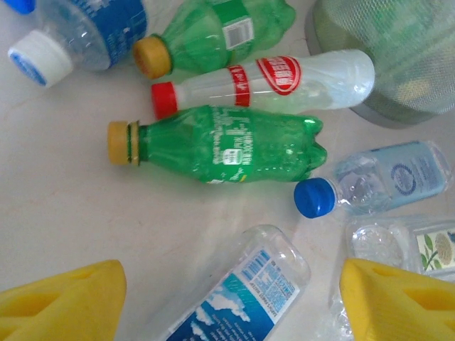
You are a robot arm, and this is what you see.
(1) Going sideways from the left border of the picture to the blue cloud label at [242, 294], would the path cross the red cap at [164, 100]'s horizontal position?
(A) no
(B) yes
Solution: B
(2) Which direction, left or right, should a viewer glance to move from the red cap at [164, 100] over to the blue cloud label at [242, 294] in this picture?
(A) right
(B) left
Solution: A
